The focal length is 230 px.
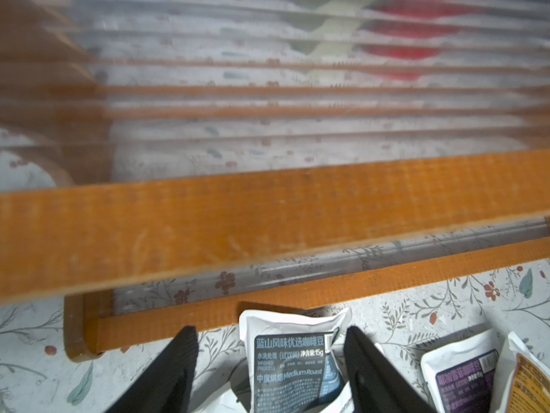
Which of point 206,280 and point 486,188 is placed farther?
point 206,280

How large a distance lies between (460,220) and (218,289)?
0.176 m

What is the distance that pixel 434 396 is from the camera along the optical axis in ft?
0.702

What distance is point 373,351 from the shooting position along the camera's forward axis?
7.8cm

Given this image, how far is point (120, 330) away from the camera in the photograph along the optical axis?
0.510 ft

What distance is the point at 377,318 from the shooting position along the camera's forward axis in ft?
0.721

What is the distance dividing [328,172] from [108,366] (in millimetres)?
214

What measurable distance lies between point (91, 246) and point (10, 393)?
214 mm

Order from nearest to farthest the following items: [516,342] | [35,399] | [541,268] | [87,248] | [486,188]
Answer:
[87,248] → [486,188] → [35,399] → [516,342] → [541,268]

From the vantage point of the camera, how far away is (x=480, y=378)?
0.223m

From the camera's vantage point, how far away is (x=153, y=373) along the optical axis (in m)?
0.068

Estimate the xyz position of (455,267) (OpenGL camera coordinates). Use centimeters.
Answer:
(16.8, -5.3, -22.0)

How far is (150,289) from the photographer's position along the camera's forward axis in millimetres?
186

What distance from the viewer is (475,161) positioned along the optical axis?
0.228 ft

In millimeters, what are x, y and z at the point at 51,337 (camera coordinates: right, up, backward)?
(-165, -90, -165)

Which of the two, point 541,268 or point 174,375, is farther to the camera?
point 541,268

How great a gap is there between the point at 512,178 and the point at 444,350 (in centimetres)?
22.3
